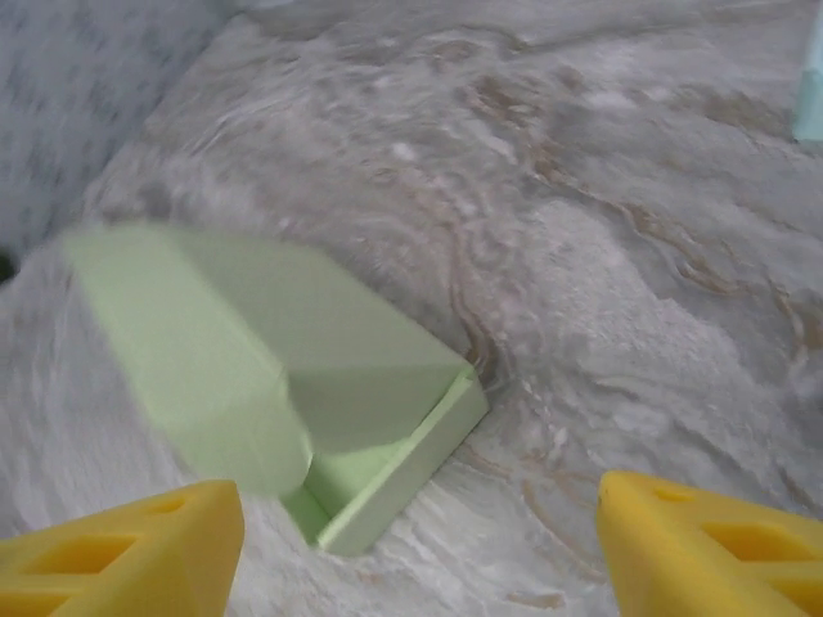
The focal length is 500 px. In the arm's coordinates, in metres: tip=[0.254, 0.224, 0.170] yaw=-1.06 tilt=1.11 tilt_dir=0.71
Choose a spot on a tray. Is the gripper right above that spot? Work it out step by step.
Tray: pixel (399, 469)
Where the gripper would land: (562, 592)
Offset right in the picture ≈ -0.058 m
Offset up in the picture ≈ 0.050 m
Picture right, in the arm's axes = (cos(yaw), sin(yaw)) = (cos(-1.06), sin(-1.06)) = (0.489, -0.872)
Picture up, in the arm's axes = (-sin(yaw), cos(yaw)) = (0.872, 0.489)
Move = offset right × picture right + offset up × picture up = -0.058 × (0.489, -0.872) + 0.050 × (0.872, 0.489) = (0.015, 0.075) m
New position = tip + move = (0.254, 0.224) + (0.015, 0.075) = (0.269, 0.299) m
Distance to move = √(0.015² + 0.075²) = 0.076 m
Lined up (within 0.02 m)? 0.076 ≥ 0.02, so no
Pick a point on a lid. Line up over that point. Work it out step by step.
Lid: pixel (244, 334)
Where the gripper would land: (562, 592)
Offset right in the picture ≈ -0.075 m
Offset up in the picture ≈ 0.072 m
Picture right, in the arm's axes = (cos(yaw), sin(yaw)) = (cos(-1.06), sin(-1.06)) = (0.489, -0.872)
Picture up, in the arm's axes = (-sin(yaw), cos(yaw)) = (0.872, 0.489)
Move = offset right × picture right + offset up × picture up = -0.075 × (0.489, -0.872) + 0.072 × (0.872, 0.489) = (0.026, 0.101) m
New position = tip + move = (0.254, 0.224) + (0.026, 0.101) = (0.280, 0.325) m
Distance to move = √(0.026² + 0.101²) = 0.104 m
Lined up already (within 0.02 m)? 0.104 ≥ 0.02, so no
